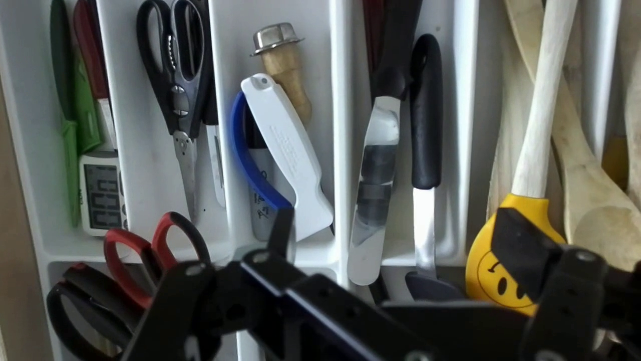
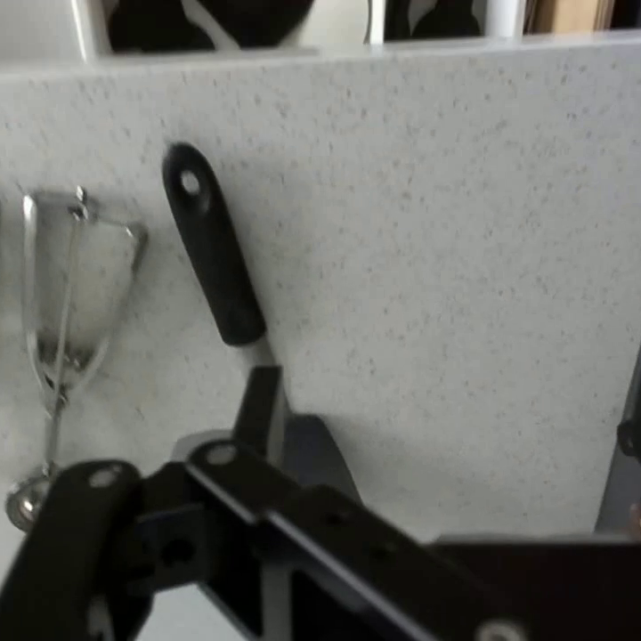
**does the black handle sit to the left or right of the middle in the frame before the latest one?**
right

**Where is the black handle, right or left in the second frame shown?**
left

